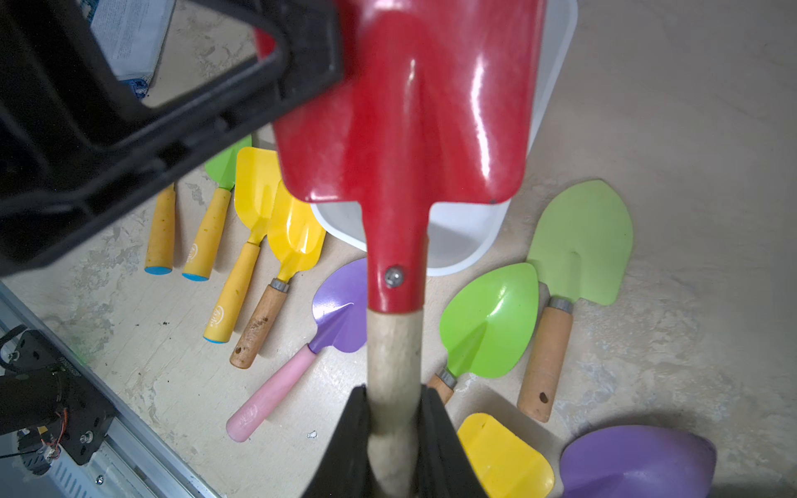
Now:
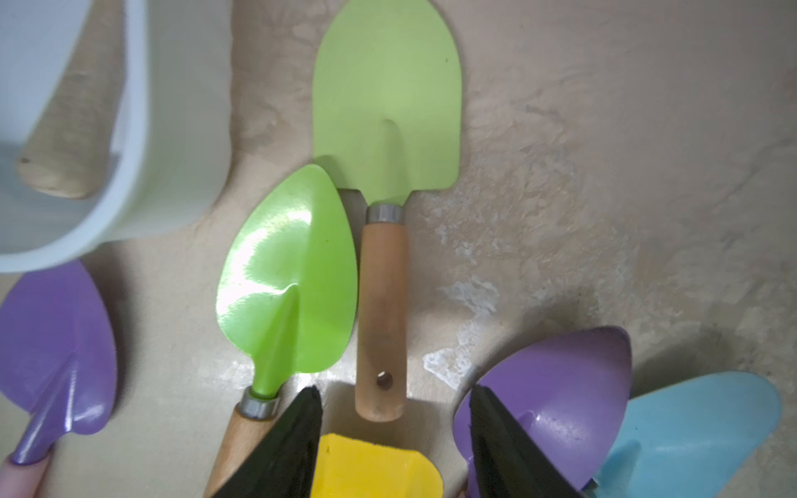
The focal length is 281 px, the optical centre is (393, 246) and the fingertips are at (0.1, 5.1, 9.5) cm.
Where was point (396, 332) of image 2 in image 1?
[555, 375]
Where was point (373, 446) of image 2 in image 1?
[515, 437]
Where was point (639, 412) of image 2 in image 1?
out of view
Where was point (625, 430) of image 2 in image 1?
out of view
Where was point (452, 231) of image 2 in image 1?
[597, 330]
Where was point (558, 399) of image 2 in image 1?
[648, 473]
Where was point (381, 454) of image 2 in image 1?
[519, 445]
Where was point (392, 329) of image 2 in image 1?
[554, 371]
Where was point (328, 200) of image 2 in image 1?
[530, 285]
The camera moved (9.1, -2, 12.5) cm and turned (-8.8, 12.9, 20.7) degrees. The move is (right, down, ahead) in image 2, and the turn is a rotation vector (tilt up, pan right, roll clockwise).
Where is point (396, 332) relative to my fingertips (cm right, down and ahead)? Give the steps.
Match in image 1: (555, 375)
Lens distortion: small
Without the rotation = (555, 375) rotated by (8.8, -12.9, -20.7) degrees = (498, 271)
Parallax in x = 498 - 396 = 102 px
Pixels from centre = 498 - 393 = 105 px
Depth = (focal length * move right - pixels from centre * move ahead) / parallax = (281 * 9.1 - 105 * 12.5) / 102 = (2557.1 - 1312.5) / 102 = 1244.6 / 102 = 12.2 cm
Right of the camera: about 0.1 cm
Down from the camera: about 3.5 cm
From the fingertips = (right, down, depth) - fingertips = (0.1, 3.5, 12.2) - (0.1, 5.1, 9.5) = (0.0, -1.6, 2.7) cm
Is that point where the fingertips would close? no
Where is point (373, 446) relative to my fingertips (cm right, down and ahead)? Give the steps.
Match in image 1: (515, 437)
Lens distortion: small
Without the rotation = (515, 437) rotated by (8.8, -12.9, -20.7) degrees = (483, 332)
Parallax in y = 332 - 446 = -114 px
Pixels from centre = 332 - 246 = 86 px
Depth = (focal length * move down - pixels from centre * move ahead) / parallax = (281 * (-2) - 86 * 12.5) / (-114) = (-562 - 1075) / (-114) = -1637 / (-114) = 14.4 cm
Right of the camera: about -1.0 cm
Down from the camera: about 9.6 cm
From the fingertips = (right, down, depth) - fingertips = (-1.0, 9.6, 14.4) - (0.1, 5.1, 9.5) = (-1.1, 4.5, 4.9) cm
Is that point where the fingertips would close? no
